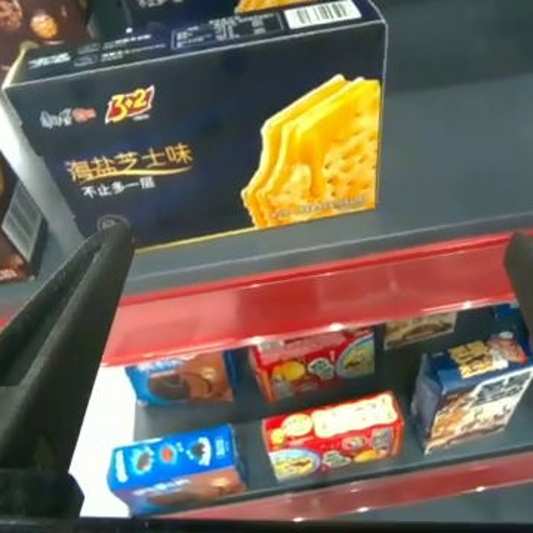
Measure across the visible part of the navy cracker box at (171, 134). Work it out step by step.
Actual span ≈ 14.8 cm
Edges: (42, 156), (381, 100)
Span in the image = sqrt((381 - 42)^2 + (156 - 100)^2) = 344 px
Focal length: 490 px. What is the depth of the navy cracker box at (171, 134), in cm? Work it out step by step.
Distance from the camera = focal length * actual span / span in the image = 490 * 14.8 / 344 = 21.1 cm
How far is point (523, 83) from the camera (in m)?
0.321
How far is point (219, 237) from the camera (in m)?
0.256
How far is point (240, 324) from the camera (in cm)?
25.5
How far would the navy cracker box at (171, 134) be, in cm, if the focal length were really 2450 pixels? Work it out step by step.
Distance from the camera = focal length * actual span / span in the image = 2450 * 14.8 / 344 = 105.4 cm
